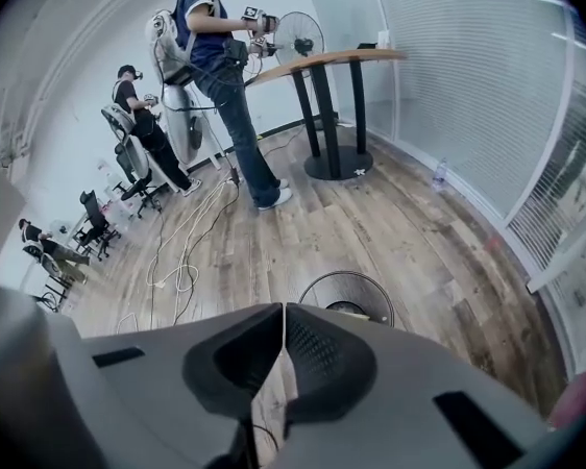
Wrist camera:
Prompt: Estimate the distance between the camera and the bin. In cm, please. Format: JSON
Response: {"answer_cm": 66.1}

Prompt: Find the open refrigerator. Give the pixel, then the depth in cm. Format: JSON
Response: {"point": null, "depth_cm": null}

